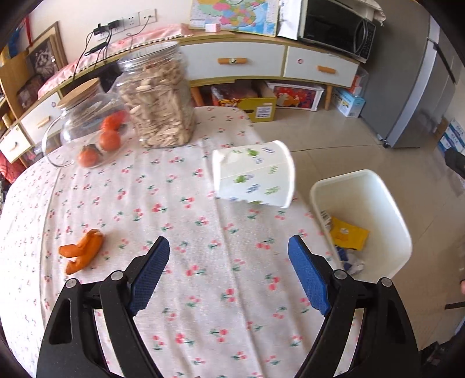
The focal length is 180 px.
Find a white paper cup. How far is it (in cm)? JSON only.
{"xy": [253, 174], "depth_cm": 17.9}
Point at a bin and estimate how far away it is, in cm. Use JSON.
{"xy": [372, 203], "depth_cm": 33.2}
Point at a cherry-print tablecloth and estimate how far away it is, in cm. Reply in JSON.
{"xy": [203, 291], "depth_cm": 15.8}
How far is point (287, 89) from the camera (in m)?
0.799
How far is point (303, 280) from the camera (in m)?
0.083
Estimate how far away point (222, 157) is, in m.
0.179
